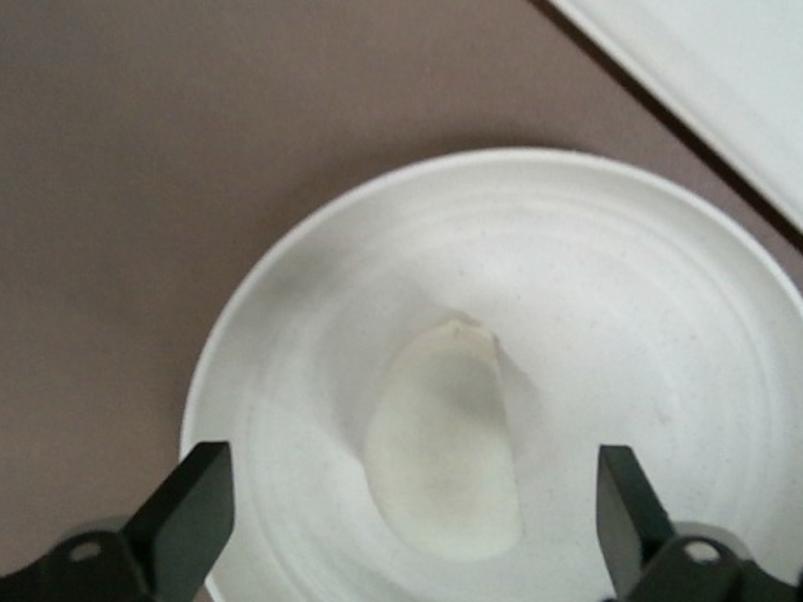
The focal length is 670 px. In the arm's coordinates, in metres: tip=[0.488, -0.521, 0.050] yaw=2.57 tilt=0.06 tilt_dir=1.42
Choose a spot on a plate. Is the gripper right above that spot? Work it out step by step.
Plate: pixel (649, 330)
Where the gripper would land: (415, 465)
Gap right in the image ~ 0.073 m
Gap up in the image ~ 0.023 m
Image right, in the arm's axes = (cos(yaw), sin(yaw)) = (cos(2.57), sin(2.57)) = (-0.841, 0.541)
Image up, in the arm's axes = (-sin(yaw), cos(yaw)) = (-0.541, -0.841)
Move = gap right * image right + gap up * image up = 0.073 * (-0.841, 0.541) + 0.023 * (-0.541, -0.841) = (-0.074, 0.020) m
Goal = tip + move = (0.488, -0.521) + (-0.074, 0.020) = (0.414, -0.501) m
Length of the move = sqrt((-0.074)**2 + 0.020**2) = 0.077 m
Lined up (within 0.02 m)? 0.077 >= 0.02, so no
